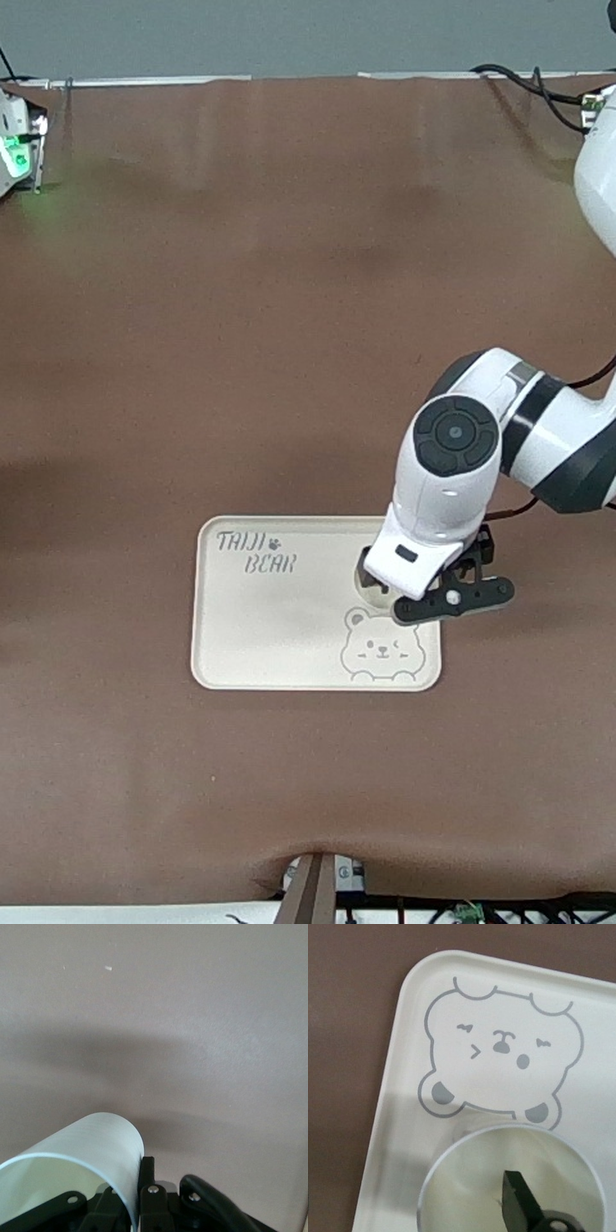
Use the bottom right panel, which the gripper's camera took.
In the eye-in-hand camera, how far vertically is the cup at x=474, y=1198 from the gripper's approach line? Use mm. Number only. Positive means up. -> -26
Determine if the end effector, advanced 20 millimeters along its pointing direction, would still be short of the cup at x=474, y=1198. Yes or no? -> Yes
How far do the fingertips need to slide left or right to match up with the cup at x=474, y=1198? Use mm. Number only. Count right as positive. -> +41
